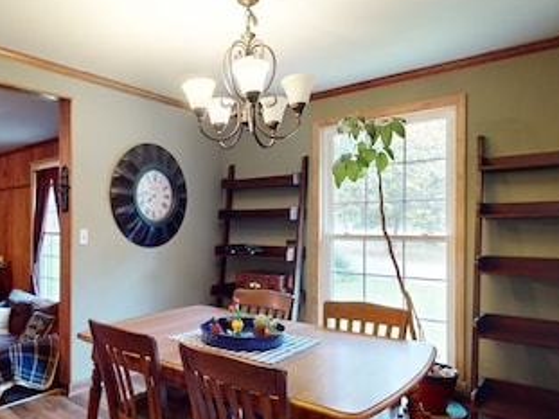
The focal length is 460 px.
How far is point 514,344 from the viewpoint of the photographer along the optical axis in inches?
129

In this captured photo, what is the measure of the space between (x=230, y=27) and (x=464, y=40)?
147cm

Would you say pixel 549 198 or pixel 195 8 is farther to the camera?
pixel 549 198

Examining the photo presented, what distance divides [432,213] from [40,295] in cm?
446

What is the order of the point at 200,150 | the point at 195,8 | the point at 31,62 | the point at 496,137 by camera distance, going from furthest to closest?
the point at 200,150 > the point at 496,137 > the point at 31,62 > the point at 195,8

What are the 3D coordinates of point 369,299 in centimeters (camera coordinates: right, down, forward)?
(65, 71, 382)

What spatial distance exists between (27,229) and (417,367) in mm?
5139

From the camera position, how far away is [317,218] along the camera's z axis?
157 inches

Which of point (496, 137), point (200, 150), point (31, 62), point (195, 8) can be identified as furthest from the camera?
point (200, 150)

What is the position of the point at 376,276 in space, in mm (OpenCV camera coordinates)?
(701, 525, 3798)

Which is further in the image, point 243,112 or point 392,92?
point 392,92

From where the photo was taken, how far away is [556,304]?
3214 mm

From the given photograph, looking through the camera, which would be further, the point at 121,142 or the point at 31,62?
the point at 121,142

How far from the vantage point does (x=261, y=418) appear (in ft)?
4.92

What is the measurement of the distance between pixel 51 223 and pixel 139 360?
13.7 ft

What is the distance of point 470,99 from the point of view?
11.5 ft

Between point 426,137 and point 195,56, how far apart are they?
1.79 m

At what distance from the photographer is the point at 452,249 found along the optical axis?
11.5 feet

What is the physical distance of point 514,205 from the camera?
3.19 metres

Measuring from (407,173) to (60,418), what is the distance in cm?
297

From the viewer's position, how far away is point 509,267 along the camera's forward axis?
3145 mm

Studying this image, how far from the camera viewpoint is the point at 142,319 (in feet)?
8.27

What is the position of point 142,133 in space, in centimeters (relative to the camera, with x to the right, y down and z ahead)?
(-116, -63, 370)
